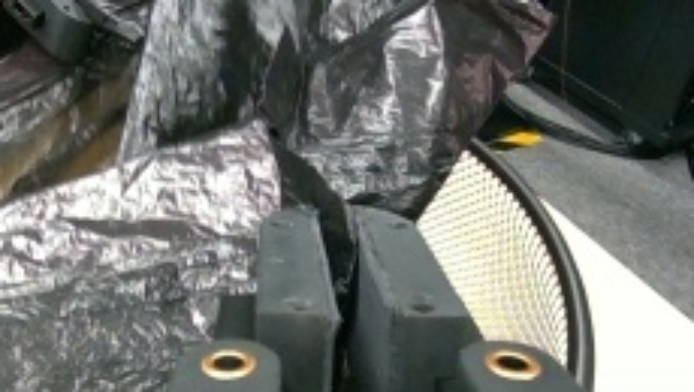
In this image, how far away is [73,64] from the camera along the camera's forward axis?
0.839 feet

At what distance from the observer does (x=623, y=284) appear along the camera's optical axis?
594mm

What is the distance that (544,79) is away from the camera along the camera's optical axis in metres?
1.968

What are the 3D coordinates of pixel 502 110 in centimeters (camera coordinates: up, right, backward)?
(24.7, 44.1, -195.9)

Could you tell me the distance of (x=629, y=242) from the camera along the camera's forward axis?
1616mm

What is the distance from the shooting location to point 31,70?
0.252 m

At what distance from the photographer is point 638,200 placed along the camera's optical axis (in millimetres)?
1740

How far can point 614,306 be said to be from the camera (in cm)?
57.4

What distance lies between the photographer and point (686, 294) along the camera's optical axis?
1.506m

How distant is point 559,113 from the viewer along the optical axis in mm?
1961
